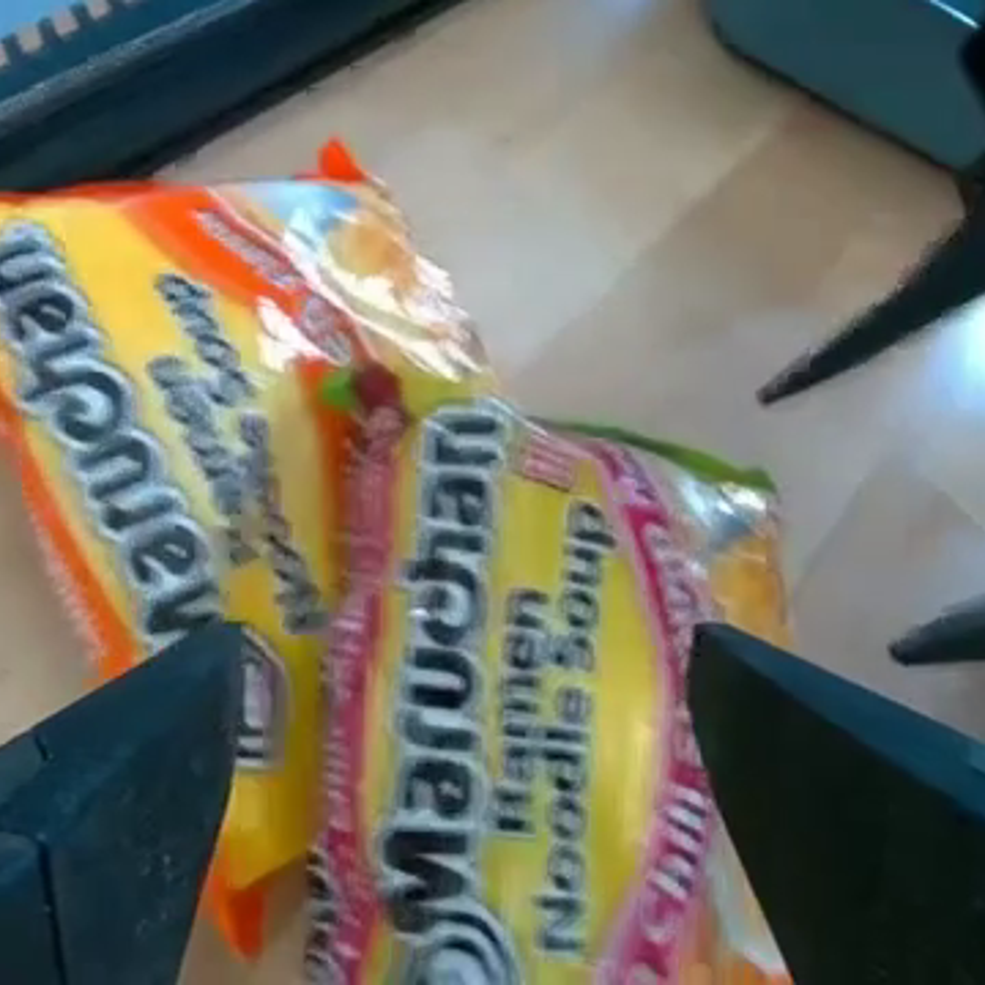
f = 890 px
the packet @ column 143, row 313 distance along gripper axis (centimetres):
5.6
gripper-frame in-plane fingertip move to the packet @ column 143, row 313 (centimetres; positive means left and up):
+5.1, +3.4
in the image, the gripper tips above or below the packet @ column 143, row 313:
below
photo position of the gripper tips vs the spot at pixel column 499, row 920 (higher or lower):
higher
